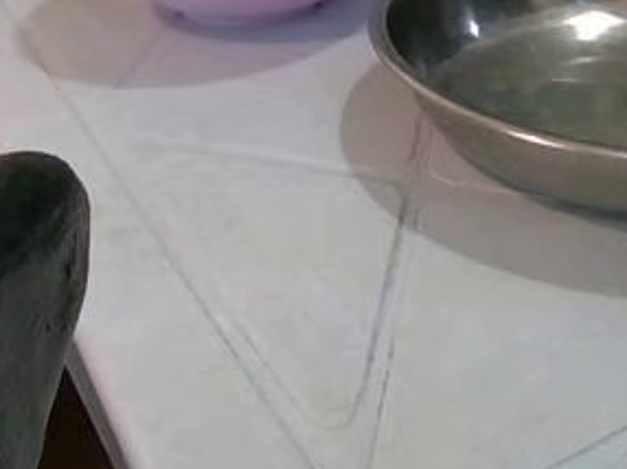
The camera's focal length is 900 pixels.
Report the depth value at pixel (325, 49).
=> 0.313 m.
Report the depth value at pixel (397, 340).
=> 0.195 m.
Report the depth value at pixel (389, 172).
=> 0.248 m.
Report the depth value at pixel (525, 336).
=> 0.192 m.
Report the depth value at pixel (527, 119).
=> 0.261 m.
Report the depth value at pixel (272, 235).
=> 0.228 m.
